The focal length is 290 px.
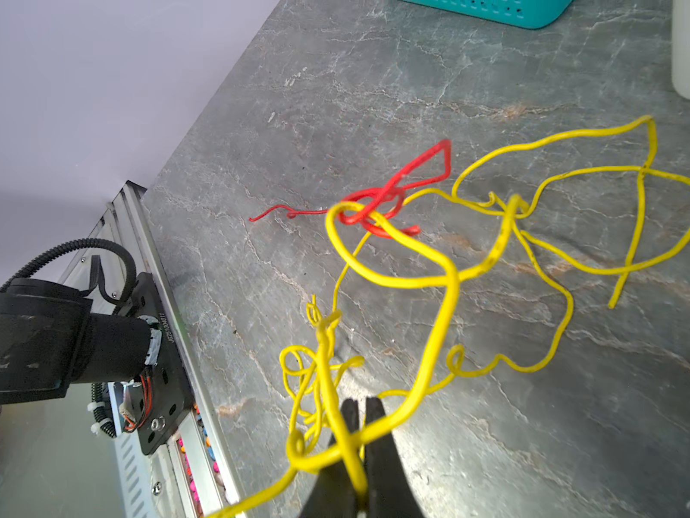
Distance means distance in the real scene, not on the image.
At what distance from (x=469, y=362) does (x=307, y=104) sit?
297 mm

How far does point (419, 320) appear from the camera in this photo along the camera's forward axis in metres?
0.20

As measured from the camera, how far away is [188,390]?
29.9 cm

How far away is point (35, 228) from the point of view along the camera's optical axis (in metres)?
0.49

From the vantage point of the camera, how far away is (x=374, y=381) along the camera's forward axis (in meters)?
0.21

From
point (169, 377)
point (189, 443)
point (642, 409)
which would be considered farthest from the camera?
point (169, 377)

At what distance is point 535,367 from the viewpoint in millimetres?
161

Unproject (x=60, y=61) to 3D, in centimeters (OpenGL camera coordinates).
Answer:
(-36.8, 23.9, -38.6)

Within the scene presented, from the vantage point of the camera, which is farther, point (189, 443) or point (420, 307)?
point (189, 443)

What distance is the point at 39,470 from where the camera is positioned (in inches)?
15.72

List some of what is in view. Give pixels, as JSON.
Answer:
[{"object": "red cable", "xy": [388, 197]}]

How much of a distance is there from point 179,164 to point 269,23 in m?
0.24

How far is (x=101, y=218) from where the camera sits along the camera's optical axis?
53.8 cm

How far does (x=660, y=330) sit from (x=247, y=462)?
0.28m

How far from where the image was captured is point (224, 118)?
1.376 ft

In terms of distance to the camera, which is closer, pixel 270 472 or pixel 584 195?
pixel 584 195

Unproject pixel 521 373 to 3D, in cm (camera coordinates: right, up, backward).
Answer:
(10.1, -6.1, -16.3)

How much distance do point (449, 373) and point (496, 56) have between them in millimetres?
231
